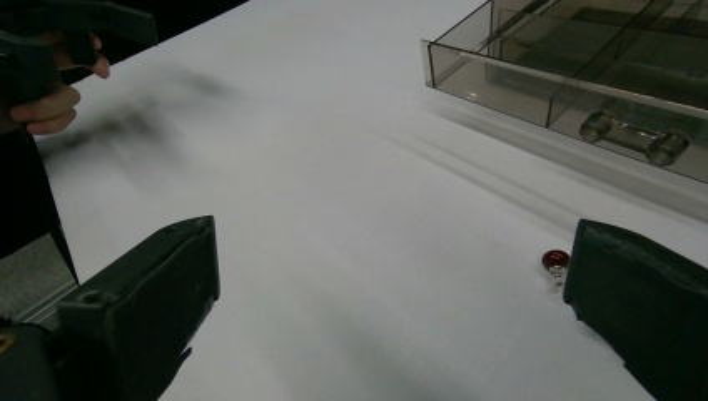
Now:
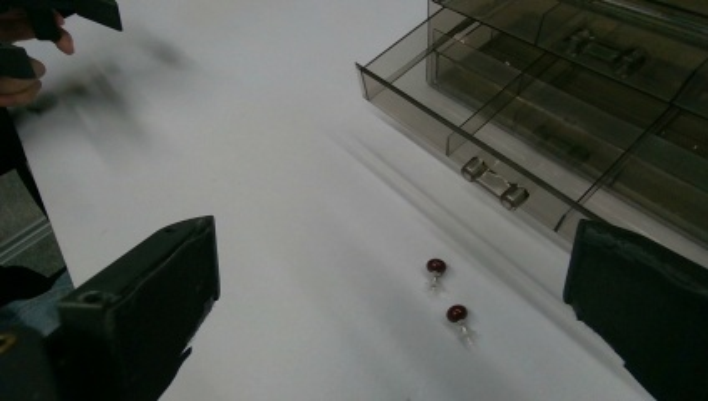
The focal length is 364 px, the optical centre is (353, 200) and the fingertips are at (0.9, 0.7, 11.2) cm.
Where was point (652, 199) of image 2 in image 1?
out of view
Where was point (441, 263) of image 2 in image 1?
[564, 254]
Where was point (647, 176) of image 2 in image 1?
out of view
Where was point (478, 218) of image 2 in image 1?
[590, 203]
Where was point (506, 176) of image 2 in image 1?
[647, 125]
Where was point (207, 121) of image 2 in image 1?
[248, 138]
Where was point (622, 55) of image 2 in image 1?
out of view
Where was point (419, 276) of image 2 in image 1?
[532, 274]
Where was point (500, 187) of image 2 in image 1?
[643, 139]
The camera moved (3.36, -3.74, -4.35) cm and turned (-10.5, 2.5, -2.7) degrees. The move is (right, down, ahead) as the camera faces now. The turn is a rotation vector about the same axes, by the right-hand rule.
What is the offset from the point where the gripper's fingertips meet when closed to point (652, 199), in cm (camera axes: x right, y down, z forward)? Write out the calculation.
Match in image 1: out of view, so can't triangulate
Depth by eye ≈ 19.9 cm
Right of the camera ≈ 16.5 cm
Down from the camera ≈ 0.0 cm
From the fingertips = (right, down, depth) - fingertips = (16.5, 0.0, 19.9) - (0.9, 0.7, 11.2) = (15.6, -0.7, 8.7) cm
Between the fingers? no
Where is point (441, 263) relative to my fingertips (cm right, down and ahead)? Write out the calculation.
Match in image 1: (564, 254)
Lens distortion: small
Without the rotation = (564, 254) rotated by (10.5, -2.5, 2.7) degrees = (540, 196)
Disparity in x = 540 - 441 = 99 px
Pixels from centre = 540 - 353 = 187 px
Depth = (focal length × move right - pixels from centre × move ahead) / disparity = (364 × 3.36 - 187 × (-4.35)) / 99 = (1223.04 - (-813.45)) / 99 = 2036.49 / 99 = 20.6 cm
Right of the camera = (x - centre x) × depth / focal length = (441 - 353) × 20.6 / 364 = 5.0 cm
Down from the camera = (y - centre y) × depth / focal length = (263 - 200) × 20.6 / 364 = 3.6 cm
From the fingertips = (right, down, depth) - fingertips = (5.0, 3.6, 20.6) - (0.9, 0.7, 11.2) = (4.1, 2.9, 9.4) cm
Between the fingers? no
